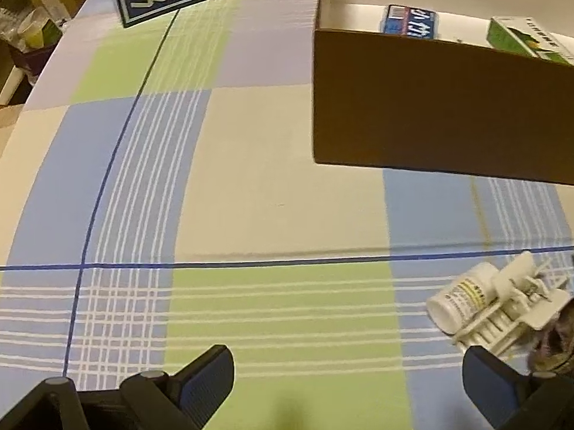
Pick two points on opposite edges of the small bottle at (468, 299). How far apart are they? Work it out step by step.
Real size ≈ 2.5 cm
Opposite edges: (455, 280), (478, 313)
Size in pixels = √((478 − 455)² + (313 − 280)²) = 40 px
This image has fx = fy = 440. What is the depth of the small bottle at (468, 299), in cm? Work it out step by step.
Distance = focal length × real size / size in pixels = 440 × 2.5 / 40 = 27.5 cm
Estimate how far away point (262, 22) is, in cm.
41.7
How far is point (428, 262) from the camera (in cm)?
29.3
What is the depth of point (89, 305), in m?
0.258
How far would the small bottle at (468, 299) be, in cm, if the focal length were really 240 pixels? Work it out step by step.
Distance = focal length × real size / size in pixels = 240 × 2.5 / 40 = 15.0 cm
